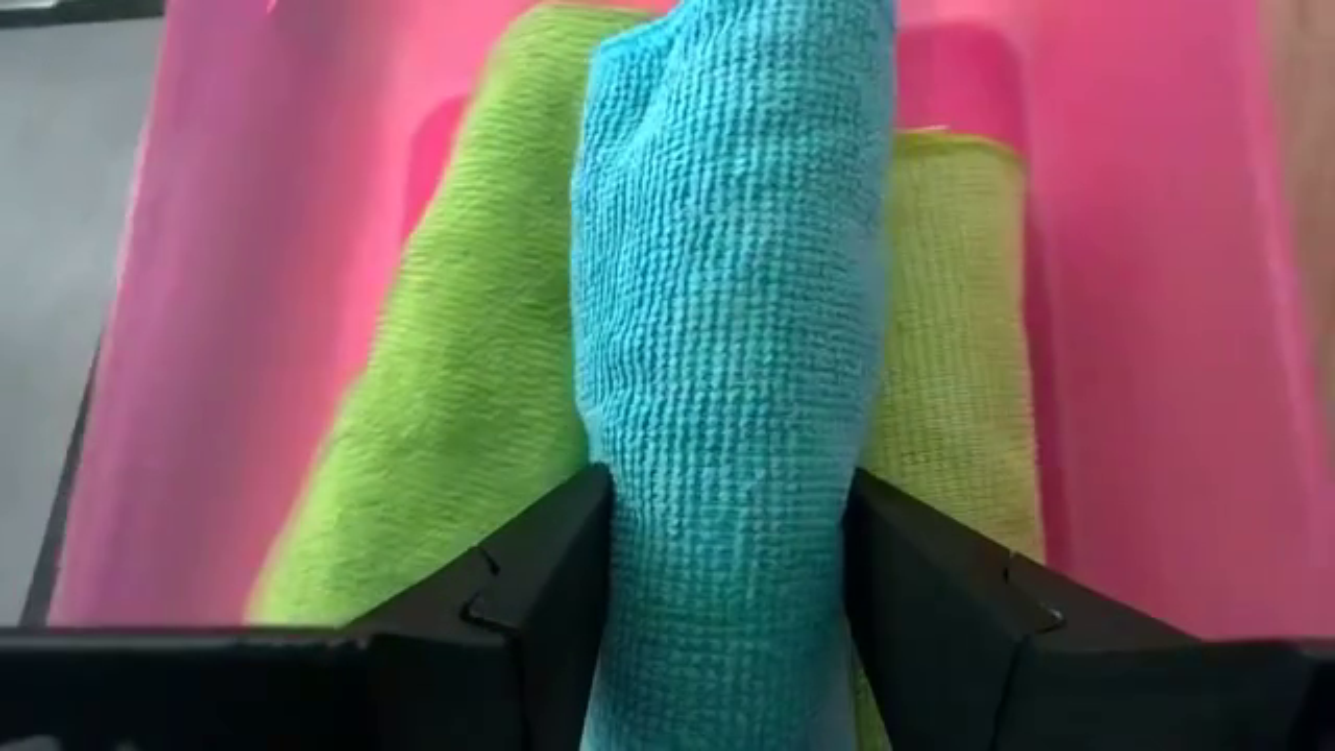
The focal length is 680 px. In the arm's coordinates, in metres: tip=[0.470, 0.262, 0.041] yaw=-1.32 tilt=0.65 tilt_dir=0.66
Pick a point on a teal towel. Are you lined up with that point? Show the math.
Teal towel: pixel (729, 357)
Going straight down, the gripper lands at: (735, 499)
Gap right in the picture ≈ 0.004 m
Gap up in the picture ≈ 0.016 m
Picture right, in the arm's axes = (cos(yaw), sin(yaw)) = (cos(-1.32), sin(-1.32)) = (0.248, -0.969)
Picture up, in the arm's axes = (-sin(yaw), cos(yaw)) = (0.969, 0.248)
Move = gap right × picture right + gap up × picture up = 0.004 × (0.248, -0.969) + 0.016 × (0.969, 0.248) = (0.016, 0.000) m
New position = tip + move = (0.470, 0.262) + (0.016, 0.000) = (0.486, 0.262) m
Distance to move = √(0.016² + 0.000²) = 0.016 m
Lined up (within 0.02 m)? 0.016 < 0.02, so yes
